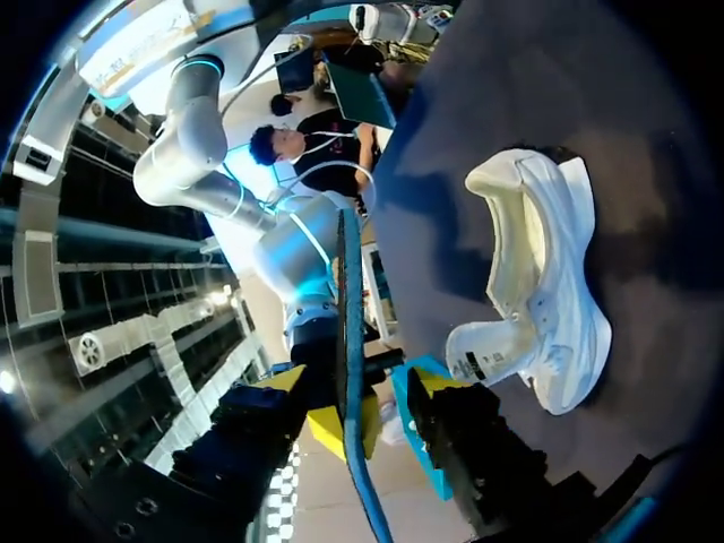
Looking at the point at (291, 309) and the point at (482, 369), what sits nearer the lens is the point at (482, 369).
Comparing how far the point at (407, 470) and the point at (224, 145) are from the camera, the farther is the point at (407, 470).
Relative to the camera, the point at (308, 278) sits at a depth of 35.3 cm.
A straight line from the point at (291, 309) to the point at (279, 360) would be 245.3 cm long.
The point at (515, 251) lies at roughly 19.9 cm from the camera.
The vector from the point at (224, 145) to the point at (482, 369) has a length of 47.7 cm.
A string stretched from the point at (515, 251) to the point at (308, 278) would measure 27.8 cm.
